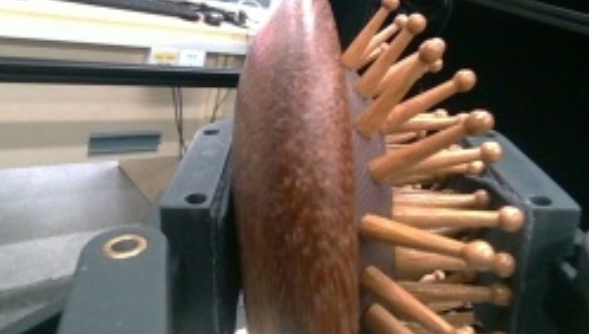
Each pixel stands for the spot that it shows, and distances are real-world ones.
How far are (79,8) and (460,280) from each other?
139.4 cm

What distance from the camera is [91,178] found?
77.26 inches

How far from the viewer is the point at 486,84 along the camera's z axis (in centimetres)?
128.6

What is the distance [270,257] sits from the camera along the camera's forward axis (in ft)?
0.23

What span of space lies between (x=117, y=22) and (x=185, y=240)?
1336mm

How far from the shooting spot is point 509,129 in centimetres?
125.5

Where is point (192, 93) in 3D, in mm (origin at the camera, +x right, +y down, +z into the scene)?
(-302, -219, 1516)

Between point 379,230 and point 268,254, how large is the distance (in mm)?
23

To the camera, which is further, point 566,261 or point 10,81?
point 10,81

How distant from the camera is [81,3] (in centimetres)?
133.4

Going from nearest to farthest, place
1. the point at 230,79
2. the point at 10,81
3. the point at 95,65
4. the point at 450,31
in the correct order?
the point at 10,81 → the point at 95,65 → the point at 230,79 → the point at 450,31

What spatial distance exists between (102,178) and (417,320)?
2046mm

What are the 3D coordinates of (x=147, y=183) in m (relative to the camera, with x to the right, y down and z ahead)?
(-0.543, 0.059, 1.907)

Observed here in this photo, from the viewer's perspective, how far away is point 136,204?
1.88 metres

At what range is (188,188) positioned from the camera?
84 mm

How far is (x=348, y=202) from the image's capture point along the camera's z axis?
7.1cm

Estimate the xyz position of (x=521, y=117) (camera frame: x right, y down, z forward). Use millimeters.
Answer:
(544, -120, 1224)

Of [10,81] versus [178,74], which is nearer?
[10,81]

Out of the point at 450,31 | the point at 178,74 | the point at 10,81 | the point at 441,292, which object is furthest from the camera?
the point at 450,31

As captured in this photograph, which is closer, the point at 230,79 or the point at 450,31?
the point at 230,79

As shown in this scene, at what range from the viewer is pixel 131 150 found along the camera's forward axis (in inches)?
59.04

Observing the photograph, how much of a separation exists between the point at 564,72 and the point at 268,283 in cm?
121.8
